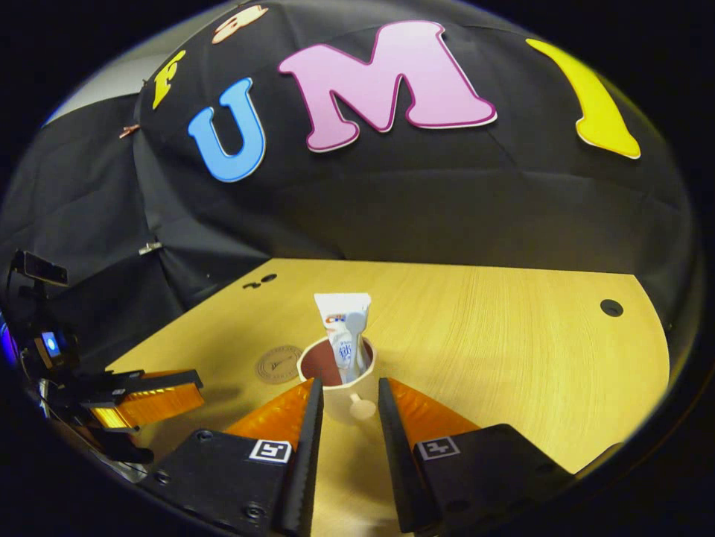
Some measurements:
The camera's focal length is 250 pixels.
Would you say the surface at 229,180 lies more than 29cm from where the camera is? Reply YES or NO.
YES
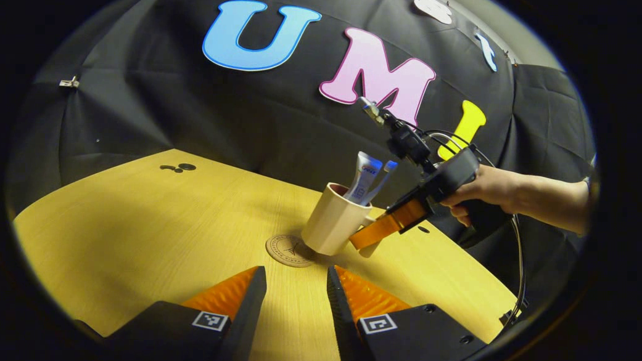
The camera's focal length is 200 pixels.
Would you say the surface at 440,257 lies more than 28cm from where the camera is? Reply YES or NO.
YES
